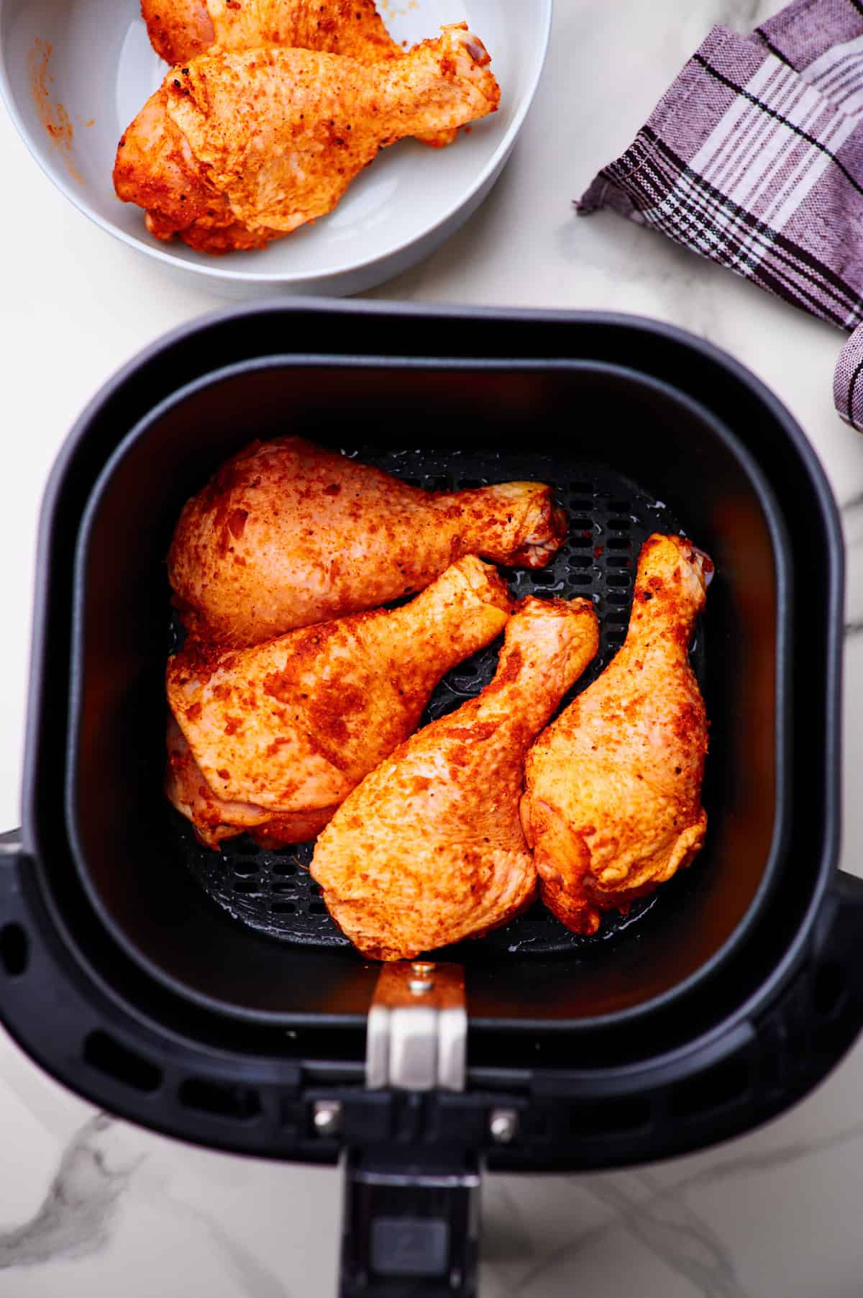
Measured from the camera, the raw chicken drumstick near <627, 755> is 47.1 centimetres away.
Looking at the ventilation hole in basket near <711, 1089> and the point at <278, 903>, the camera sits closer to the ventilation hole in basket near <711, 1089>.
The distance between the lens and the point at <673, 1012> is 43.2 centimetres.
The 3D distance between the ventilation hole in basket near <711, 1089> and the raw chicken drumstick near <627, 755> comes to 10.5 centimetres.
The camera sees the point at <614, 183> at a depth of 51.8 centimetres.
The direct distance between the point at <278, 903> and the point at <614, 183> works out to 27.0 centimetres.
